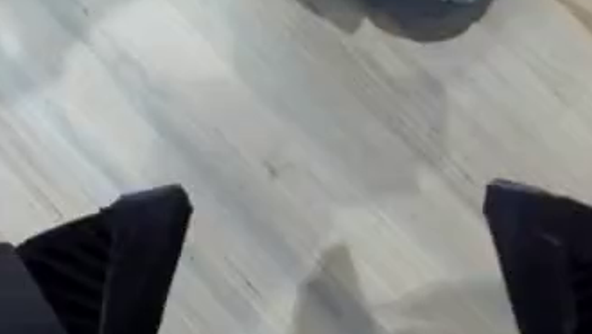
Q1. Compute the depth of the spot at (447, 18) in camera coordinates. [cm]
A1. 43.0 cm

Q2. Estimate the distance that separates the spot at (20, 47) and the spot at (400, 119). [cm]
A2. 28.1 cm

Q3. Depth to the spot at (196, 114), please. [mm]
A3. 457 mm

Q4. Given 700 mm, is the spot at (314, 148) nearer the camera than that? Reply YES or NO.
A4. YES

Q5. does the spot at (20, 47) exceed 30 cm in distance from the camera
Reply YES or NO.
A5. YES

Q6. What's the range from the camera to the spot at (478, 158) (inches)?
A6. 16.5 in

